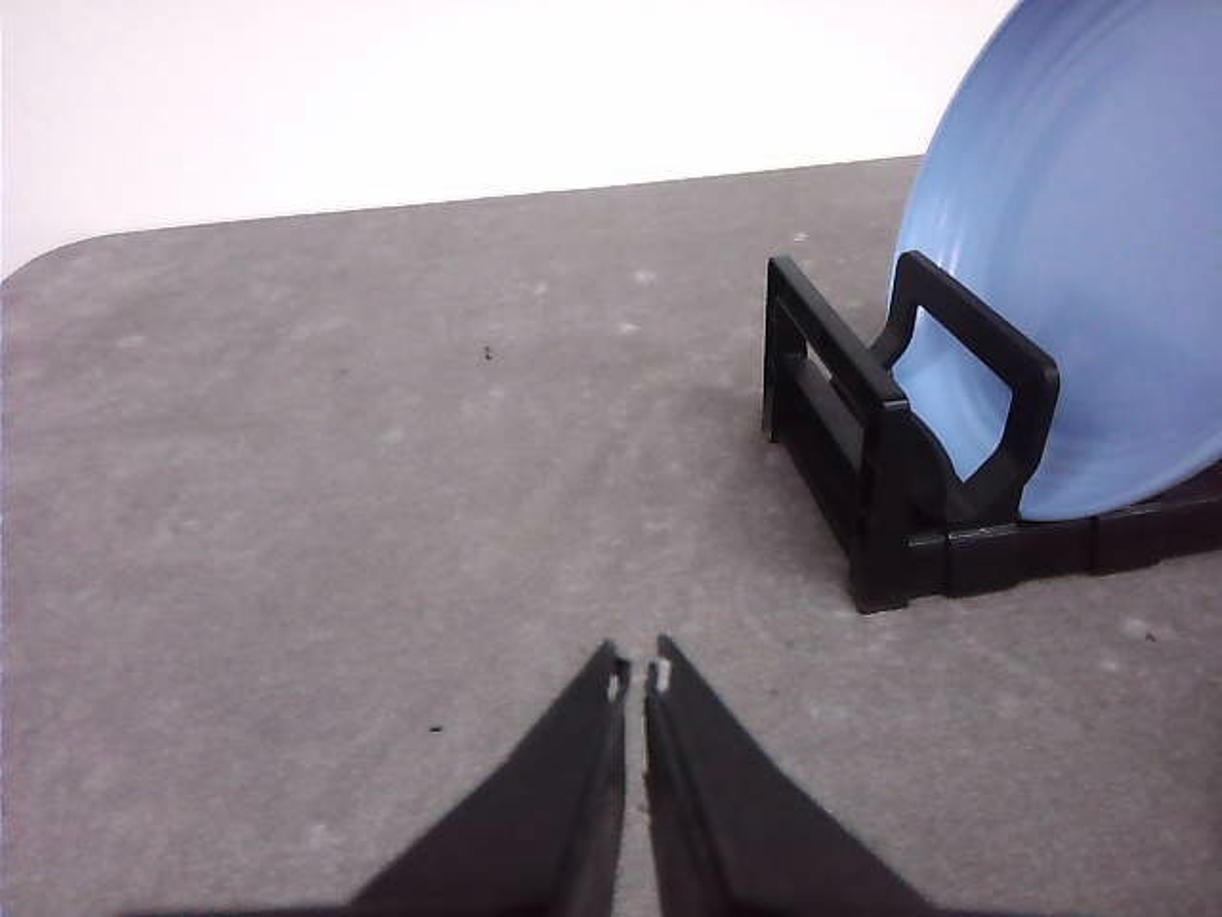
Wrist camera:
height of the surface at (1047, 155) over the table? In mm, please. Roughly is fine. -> Approx. 106 millimeters
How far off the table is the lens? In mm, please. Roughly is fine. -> Approx. 206 millimeters
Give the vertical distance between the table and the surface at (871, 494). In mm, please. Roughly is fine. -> Approx. 44 millimeters
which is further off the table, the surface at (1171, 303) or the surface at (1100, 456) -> The surface at (1171, 303)
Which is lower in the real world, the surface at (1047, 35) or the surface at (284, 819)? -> The surface at (284, 819)
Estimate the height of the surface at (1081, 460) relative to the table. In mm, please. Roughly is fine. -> Approx. 36 millimeters
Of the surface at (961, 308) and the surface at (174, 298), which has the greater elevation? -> The surface at (961, 308)
